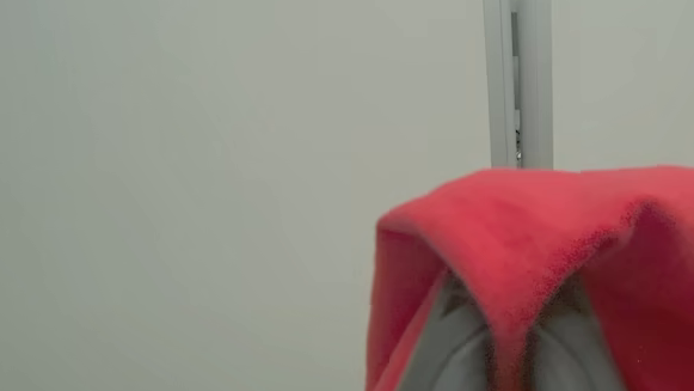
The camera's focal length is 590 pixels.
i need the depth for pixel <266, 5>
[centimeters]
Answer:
59.0 cm
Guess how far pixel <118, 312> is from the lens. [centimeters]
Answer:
65.2 cm
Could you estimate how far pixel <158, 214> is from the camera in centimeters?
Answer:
63.2 cm
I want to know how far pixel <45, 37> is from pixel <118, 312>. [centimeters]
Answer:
26.4 cm
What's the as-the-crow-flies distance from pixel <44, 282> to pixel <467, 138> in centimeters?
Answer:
42.8 cm
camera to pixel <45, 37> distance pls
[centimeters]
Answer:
58.9 cm
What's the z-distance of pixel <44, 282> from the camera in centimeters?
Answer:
64.0 cm
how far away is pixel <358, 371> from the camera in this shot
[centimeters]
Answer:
68.2 cm
